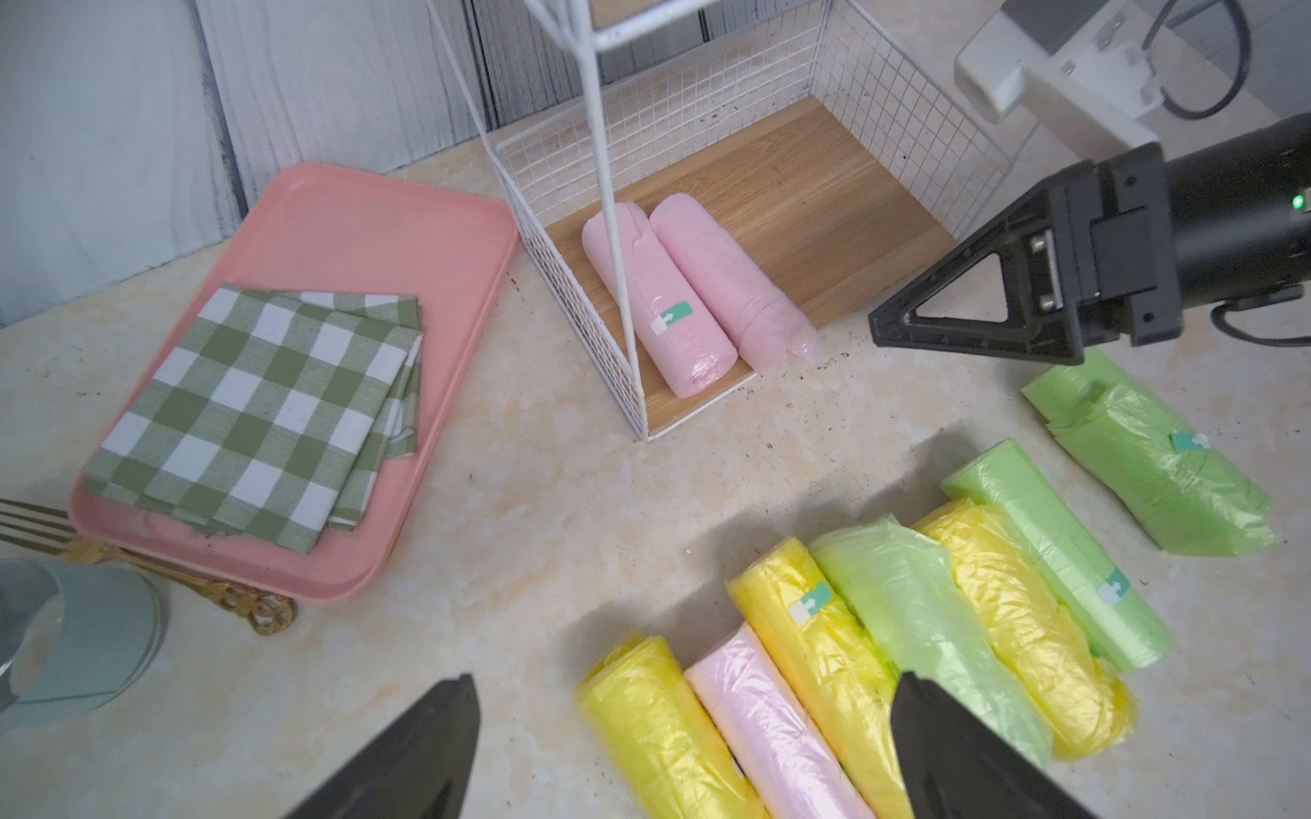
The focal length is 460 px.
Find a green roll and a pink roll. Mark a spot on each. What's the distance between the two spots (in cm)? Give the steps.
Green roll: at (999, 479), depth ≈ 27.4 cm
Pink roll: at (762, 721), depth ≈ 23.1 cm
Gap across the image ≈ 18.6 cm
Depth gap = 27.4 - 23.1 = 4.3 cm
Straight-line distance = √(gap across the image² + depth gap²) = √(18.6² + 4.3²) = 19.1 cm
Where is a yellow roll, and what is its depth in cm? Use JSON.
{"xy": [1081, 695], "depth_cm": 23.3}
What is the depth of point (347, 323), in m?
0.331
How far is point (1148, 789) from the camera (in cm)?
26.1
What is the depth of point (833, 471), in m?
0.318
